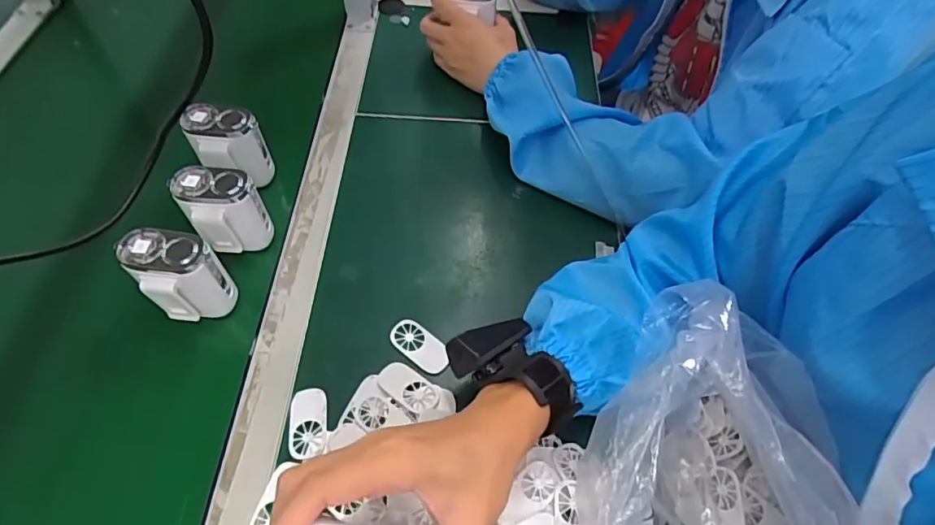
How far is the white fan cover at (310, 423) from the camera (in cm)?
41.3
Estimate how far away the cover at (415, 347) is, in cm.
45.5
